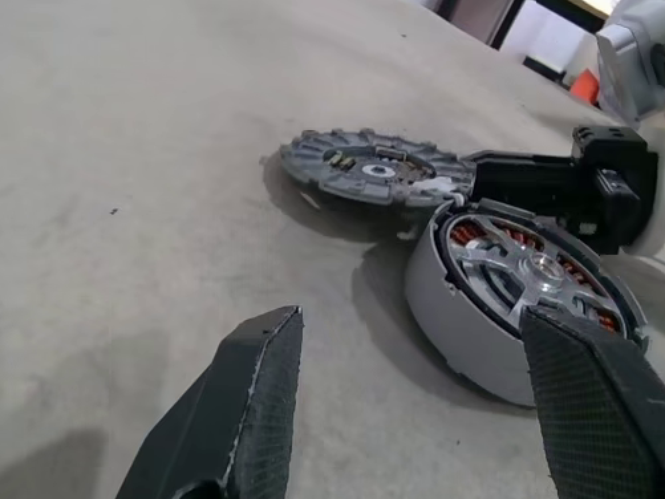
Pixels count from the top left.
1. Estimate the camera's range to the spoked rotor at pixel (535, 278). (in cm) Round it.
~17cm.
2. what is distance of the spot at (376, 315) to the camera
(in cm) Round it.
~16cm.
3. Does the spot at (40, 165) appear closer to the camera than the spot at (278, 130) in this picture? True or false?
True.
